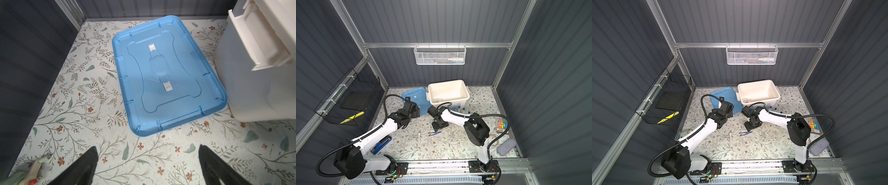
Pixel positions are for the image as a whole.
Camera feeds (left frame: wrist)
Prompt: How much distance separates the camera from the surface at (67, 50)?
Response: 44.1 centimeters.

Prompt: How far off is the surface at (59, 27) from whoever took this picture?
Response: 40.0 centimeters.

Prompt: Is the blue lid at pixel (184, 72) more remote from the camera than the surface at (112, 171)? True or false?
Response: True.

